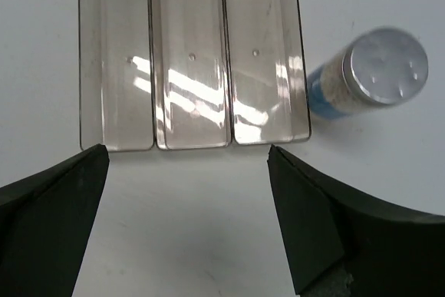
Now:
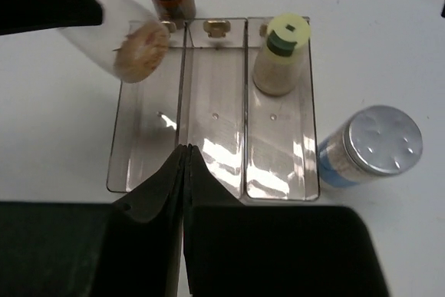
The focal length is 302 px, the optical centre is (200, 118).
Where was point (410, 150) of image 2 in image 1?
[415, 77]
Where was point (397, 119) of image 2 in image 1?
[402, 42]
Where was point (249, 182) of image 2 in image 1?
[235, 123]
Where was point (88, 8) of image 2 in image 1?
moved
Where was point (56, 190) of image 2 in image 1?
[26, 154]
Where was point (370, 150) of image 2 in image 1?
[373, 79]
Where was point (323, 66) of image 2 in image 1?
out of view
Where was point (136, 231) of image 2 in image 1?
on the gripper
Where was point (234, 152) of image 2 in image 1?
[216, 93]
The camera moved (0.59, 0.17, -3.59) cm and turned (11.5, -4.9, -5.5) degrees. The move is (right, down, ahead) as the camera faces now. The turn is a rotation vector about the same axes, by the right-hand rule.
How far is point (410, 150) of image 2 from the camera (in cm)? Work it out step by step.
In image 1: (415, 77)
Lens distortion: small
Without the rotation = (415, 77) rotated by (-11.5, 4.9, 5.5) degrees = (457, 161)
Disparity in x = 457 - 410 = 47 px
Pixels from centre = 457 - 200 = 257 px
Depth = (focal length · move right - pixels from centre · move ahead) / disparity = (302 · 0.59 - 257 · (-3.59)) / 47 = (178.18 - (-922.63)) / 47 = 1100.81 / 47 = 23.4 cm
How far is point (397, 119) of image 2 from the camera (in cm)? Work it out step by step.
In image 1: (402, 42)
Lens distortion: small
Without the rotation = (402, 42) rotated by (-11.5, 4.9, 5.5) degrees = (440, 123)
Disparity in x = 440 - 397 = 43 px
Pixels from centre = 440 - 200 = 240 px
Depth = (focal length · move right - pixels from centre · move ahead) / disparity = (302 · 0.59 - 240 · (-3.59)) / 43 = (178.18 - (-861.6)) / 43 = 1039.78 / 43 = 24.2 cm
